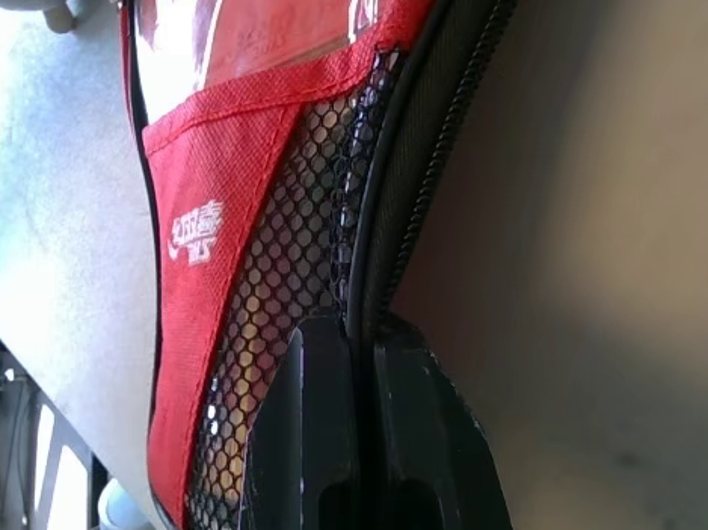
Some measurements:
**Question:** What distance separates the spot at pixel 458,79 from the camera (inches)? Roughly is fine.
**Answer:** 5

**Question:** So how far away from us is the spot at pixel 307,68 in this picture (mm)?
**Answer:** 141

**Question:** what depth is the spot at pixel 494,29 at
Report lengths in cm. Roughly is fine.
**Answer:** 12

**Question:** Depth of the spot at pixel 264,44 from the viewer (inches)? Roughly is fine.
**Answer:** 7

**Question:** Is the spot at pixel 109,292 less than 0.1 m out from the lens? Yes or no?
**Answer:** No

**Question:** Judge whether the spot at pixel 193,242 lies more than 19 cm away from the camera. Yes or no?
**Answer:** No

